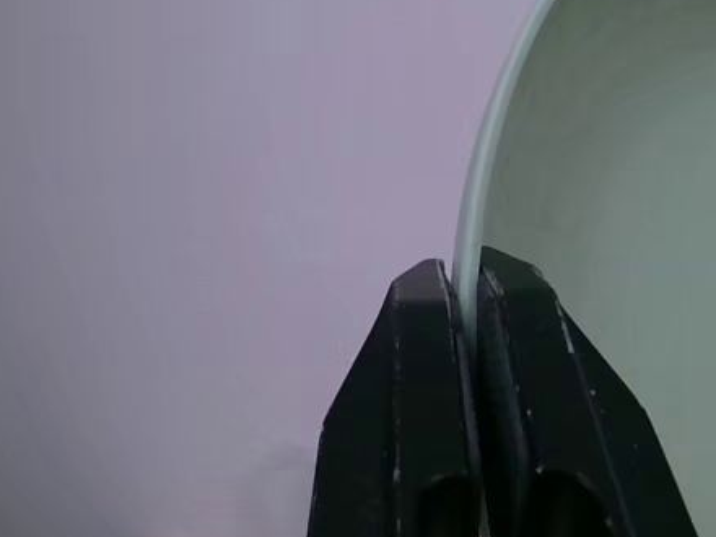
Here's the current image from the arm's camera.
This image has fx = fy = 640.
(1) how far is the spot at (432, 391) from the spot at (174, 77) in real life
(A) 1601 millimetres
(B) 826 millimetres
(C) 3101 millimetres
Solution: B
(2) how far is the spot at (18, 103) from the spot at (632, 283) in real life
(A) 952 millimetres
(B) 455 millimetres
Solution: A
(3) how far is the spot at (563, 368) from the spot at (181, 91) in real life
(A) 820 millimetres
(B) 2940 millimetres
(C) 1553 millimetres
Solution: A
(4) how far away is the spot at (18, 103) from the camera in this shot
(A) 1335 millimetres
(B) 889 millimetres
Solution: B
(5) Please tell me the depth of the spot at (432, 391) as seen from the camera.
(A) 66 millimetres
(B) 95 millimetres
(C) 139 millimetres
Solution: A
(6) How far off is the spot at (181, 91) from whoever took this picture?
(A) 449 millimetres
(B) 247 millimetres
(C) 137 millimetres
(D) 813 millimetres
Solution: D
